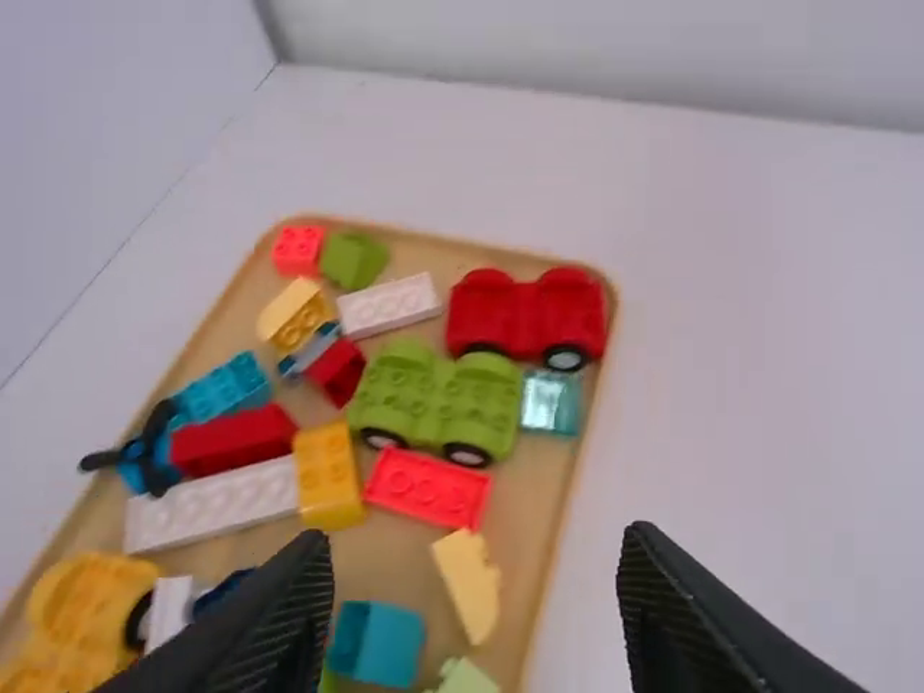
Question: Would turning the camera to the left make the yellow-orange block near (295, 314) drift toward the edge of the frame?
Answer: no

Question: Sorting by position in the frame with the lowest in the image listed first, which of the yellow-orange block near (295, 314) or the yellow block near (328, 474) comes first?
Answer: the yellow block

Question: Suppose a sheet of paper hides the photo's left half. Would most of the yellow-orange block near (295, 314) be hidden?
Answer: yes

